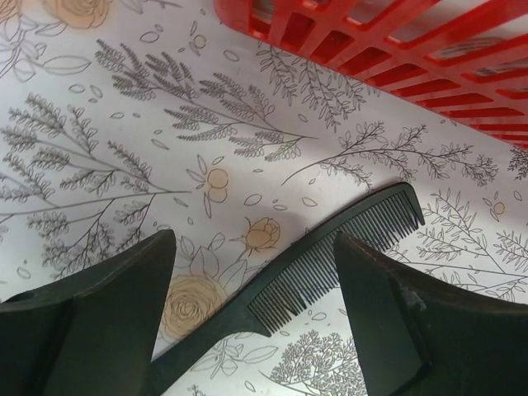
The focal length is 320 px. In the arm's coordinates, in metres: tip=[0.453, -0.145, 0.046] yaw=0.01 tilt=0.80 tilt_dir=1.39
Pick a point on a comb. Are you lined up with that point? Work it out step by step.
Comb: at (301, 275)
Going straight down, the gripper lands at: (246, 230)
Gap right in the picture ≈ 0.031 m
Gap up in the picture ≈ -0.026 m
Picture right, in the arm's axes = (cos(yaw), sin(yaw)) = (cos(0.01), sin(0.01)) = (1.000, 0.010)
Picture up, in the arm's axes = (-sin(yaw), cos(yaw)) = (-0.010, 1.000)
Move = gap right × picture right + gap up × picture up = 0.031 × (1.000, 0.010) + (-0.026) × (-0.010, 1.000) = (0.031, -0.026) m
Target = tip + move = (0.453, -0.145) + (0.031, -0.026) = (0.484, -0.171) m
Length of the move = √(0.031² + (-0.026)²) = 0.040 m
Lined up (within 0.02 m)? 0.040 ≥ 0.02, so no
